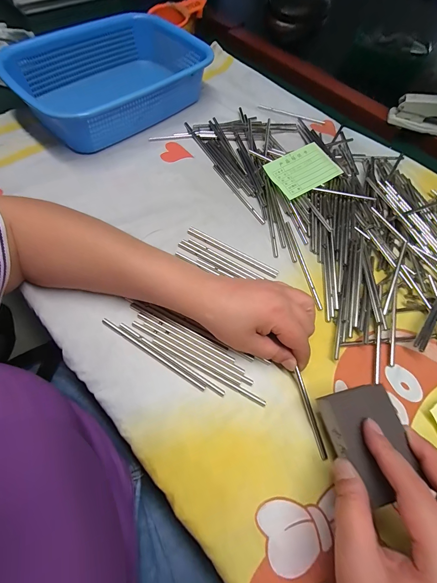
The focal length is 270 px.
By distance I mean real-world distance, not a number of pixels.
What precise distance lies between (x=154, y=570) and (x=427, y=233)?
1.801ft

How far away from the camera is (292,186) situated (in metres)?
0.36

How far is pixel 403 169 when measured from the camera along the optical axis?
39.8 cm

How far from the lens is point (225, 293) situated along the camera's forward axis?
0.25m

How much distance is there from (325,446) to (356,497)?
54 mm

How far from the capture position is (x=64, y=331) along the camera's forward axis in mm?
268

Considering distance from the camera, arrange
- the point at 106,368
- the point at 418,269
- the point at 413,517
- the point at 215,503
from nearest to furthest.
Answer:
the point at 413,517, the point at 215,503, the point at 106,368, the point at 418,269

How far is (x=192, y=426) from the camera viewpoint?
9.87 inches

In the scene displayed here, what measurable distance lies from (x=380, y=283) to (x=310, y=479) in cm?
21.6

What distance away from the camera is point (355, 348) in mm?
301

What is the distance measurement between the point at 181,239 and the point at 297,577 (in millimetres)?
304

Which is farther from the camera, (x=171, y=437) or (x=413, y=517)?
(x=171, y=437)

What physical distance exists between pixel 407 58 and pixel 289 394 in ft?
2.10

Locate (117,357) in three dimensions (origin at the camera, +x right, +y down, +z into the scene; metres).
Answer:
(-0.098, 0.060, 0.264)

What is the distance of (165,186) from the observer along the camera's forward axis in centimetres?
34.9

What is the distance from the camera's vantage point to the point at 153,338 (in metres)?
0.27

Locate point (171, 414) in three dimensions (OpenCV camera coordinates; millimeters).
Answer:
(-43, 106, 253)

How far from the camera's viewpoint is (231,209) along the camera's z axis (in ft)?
1.15

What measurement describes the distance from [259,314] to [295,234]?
158mm

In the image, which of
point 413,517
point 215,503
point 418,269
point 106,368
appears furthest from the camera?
point 418,269

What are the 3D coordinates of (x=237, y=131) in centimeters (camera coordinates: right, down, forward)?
(3.0, -25.7, 40.0)

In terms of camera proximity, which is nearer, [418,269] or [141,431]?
[141,431]

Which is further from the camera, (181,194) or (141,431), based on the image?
(181,194)
